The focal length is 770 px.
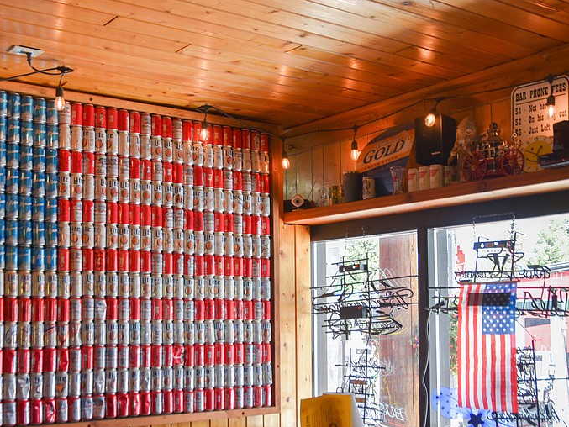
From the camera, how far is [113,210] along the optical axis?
444 centimetres

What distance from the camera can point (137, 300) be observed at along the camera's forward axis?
447cm

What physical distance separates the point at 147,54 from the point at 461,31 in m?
1.50

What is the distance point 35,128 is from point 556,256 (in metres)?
2.82

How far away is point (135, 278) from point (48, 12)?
1.74m

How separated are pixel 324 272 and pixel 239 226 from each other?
724 millimetres

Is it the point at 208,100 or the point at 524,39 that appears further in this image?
the point at 208,100

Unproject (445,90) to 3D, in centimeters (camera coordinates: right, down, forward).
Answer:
(90, -69, 451)

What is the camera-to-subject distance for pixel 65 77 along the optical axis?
419cm

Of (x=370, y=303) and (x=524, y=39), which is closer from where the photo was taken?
(x=524, y=39)

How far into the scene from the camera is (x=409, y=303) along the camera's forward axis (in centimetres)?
465

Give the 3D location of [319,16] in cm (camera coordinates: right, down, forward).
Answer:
(15, -85, 342)

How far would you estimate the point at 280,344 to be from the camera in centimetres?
509

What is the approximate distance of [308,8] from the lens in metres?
3.33

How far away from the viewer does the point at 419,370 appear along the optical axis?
177 inches

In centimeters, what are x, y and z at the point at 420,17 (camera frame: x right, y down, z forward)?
(58, -85, 348)

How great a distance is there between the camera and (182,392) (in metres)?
4.57

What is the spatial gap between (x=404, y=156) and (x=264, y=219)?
1.04 m

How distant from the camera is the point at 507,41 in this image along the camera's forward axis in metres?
3.84

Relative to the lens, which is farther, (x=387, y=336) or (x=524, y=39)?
(x=387, y=336)

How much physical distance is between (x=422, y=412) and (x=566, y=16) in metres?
2.23
